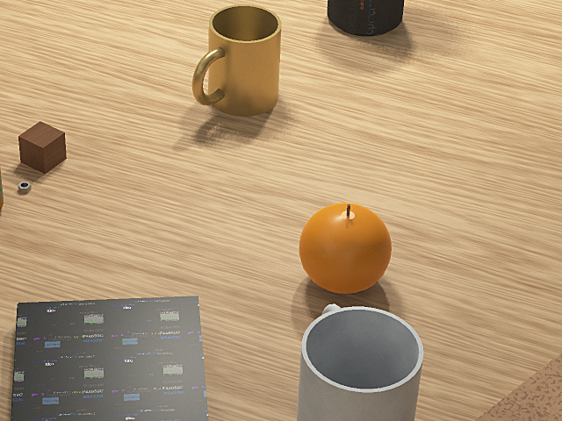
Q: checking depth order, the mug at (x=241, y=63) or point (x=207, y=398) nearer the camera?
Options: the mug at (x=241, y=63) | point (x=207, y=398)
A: point (x=207, y=398)
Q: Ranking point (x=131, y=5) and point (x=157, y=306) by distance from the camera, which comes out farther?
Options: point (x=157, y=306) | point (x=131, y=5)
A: point (x=131, y=5)
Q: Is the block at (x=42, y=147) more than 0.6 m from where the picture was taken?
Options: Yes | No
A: Yes
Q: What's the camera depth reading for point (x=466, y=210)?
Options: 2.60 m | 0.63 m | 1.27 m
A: 1.27 m
